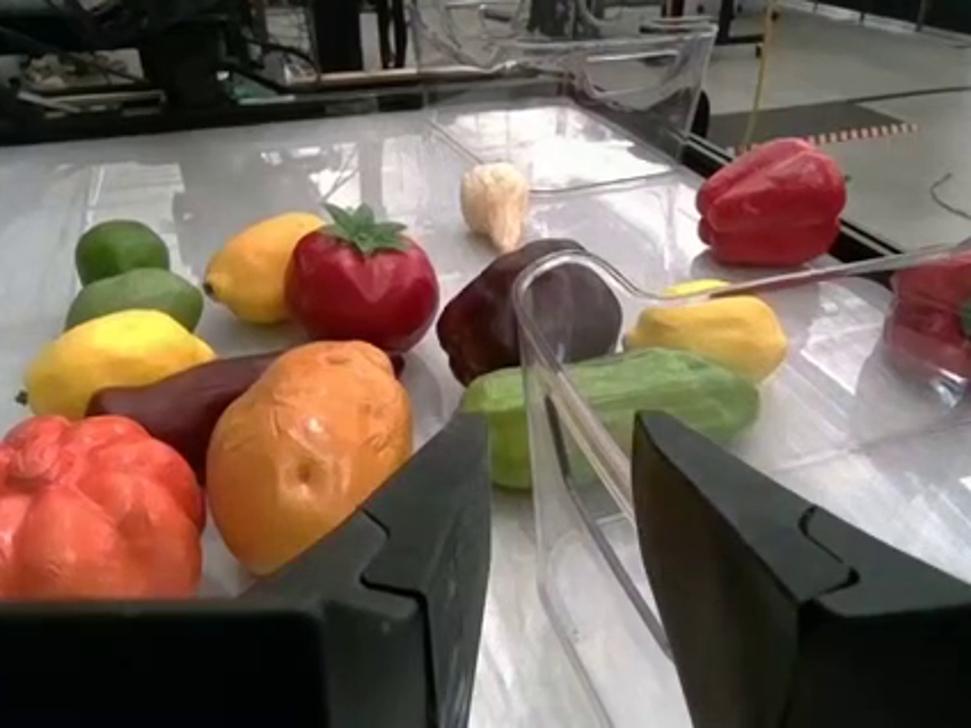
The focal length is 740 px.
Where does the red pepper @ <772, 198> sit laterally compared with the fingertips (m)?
Just about 0.152 metres to the right.
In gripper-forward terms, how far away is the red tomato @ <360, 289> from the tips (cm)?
21.1 centimetres forward.
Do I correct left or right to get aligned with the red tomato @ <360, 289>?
For the red tomato @ <360, 289>, it's left.
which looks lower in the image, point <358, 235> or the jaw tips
In the image, the jaw tips appear lower than point <358, 235>.
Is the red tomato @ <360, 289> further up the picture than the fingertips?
Yes.
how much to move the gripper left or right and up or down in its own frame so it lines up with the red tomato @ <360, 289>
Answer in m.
It's 0.066 metres to the left and 0.044 metres down in the gripper's frame.
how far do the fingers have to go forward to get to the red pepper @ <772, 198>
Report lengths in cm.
Close to 32.6 centimetres.
